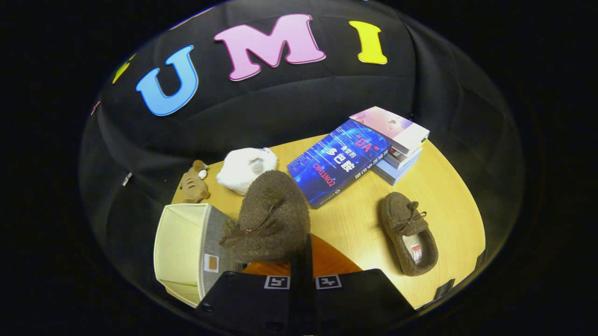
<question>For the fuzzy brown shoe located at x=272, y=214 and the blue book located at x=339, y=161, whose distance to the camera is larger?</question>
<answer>The blue book.</answer>
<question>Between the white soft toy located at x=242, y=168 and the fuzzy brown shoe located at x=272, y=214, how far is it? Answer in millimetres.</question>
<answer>approx 310 mm</answer>
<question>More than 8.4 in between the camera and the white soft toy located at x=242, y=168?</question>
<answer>Yes</answer>
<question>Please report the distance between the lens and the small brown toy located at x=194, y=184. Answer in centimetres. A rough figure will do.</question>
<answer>49 cm or so.</answer>
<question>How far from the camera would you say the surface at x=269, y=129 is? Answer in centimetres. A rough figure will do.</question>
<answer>I'd estimate 62 cm.</answer>
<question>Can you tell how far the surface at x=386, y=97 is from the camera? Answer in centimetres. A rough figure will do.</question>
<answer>It's 59 cm away.</answer>
